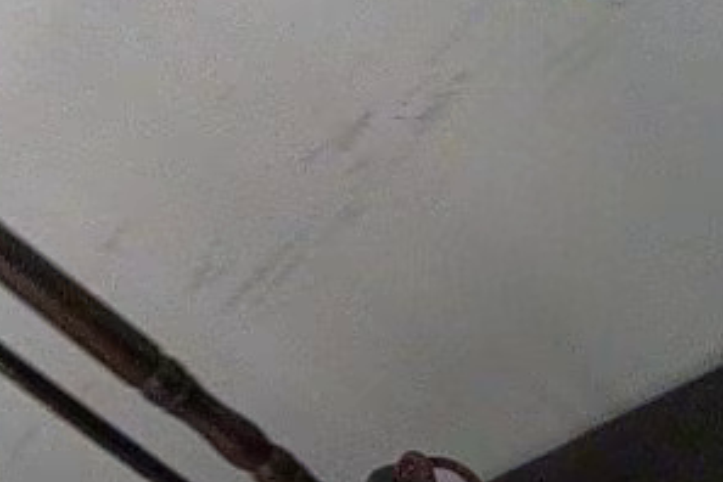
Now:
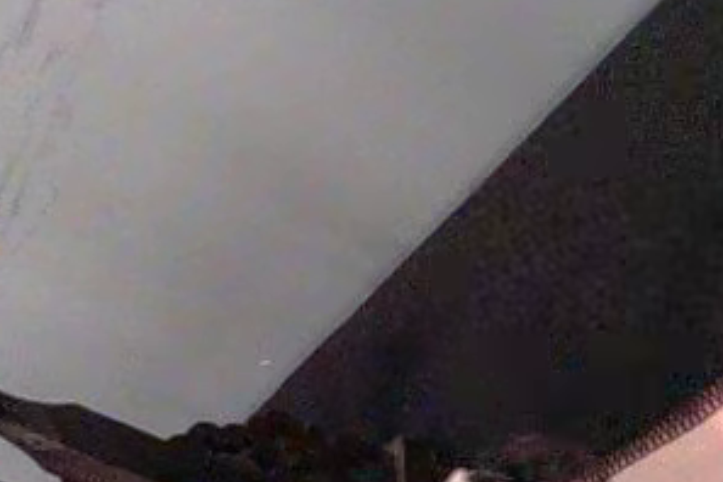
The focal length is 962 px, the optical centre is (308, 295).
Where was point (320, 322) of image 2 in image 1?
[520, 447]
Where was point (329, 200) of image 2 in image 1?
[568, 343]
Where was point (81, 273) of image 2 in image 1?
[316, 350]
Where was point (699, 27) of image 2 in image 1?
out of view
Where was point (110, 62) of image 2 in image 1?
[413, 180]
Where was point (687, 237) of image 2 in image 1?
out of view
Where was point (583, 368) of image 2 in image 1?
out of view
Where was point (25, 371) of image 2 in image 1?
hidden
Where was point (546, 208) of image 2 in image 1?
out of view
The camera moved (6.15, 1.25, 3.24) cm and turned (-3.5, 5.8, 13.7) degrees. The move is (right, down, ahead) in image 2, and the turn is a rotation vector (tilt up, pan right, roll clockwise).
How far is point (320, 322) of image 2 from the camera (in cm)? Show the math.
Match in image 1: (520, 447)
Lens distortion: small
Without the rotation = (520, 447) rotated by (3.5, -5.8, -13.7) degrees = (442, 344)
Parallax in x = 442 − 320 = 122 px
Pixels from centre = 442 − 308 = 134 px
Depth = (focal length × move right − pixels from centre × move ahead) / parallax = (962 × 6.15 − 134 × 3.24) / 122 = (5916.3 − 434.16) / 122 = 5482.14 / 122 = 44.9 cm
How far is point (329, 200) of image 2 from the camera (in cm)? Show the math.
Match in image 1: (568, 343)
Lens distortion: small
Without the rotation = (568, 343) rotated by (3.5, -5.8, -13.7) degrees = (464, 234)
Parallax in x = 464 − 329 = 135 px
Pixels from centre = 464 − 308 = 156 px
Depth = (focal length × move right − pixels from centre × move ahead) / parallax = (962 × 6.15 − 156 × 3.24) / 135 = (5916.3 − 505.44) / 135 = 5410.86 / 135 = 40.1 cm
